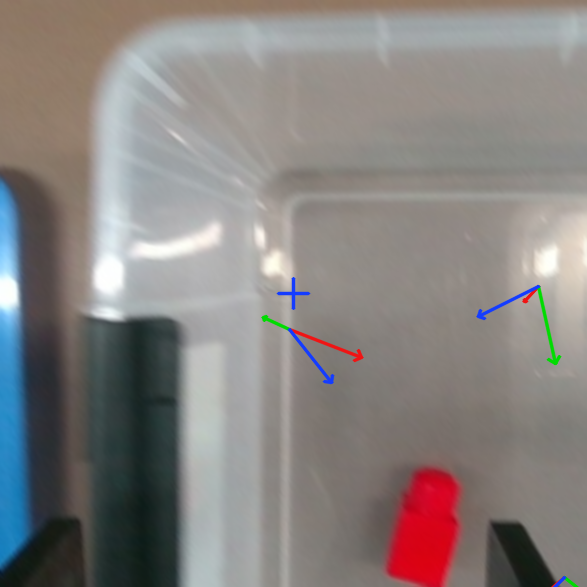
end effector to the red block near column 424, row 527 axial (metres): 0.189
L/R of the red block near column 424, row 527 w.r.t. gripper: right
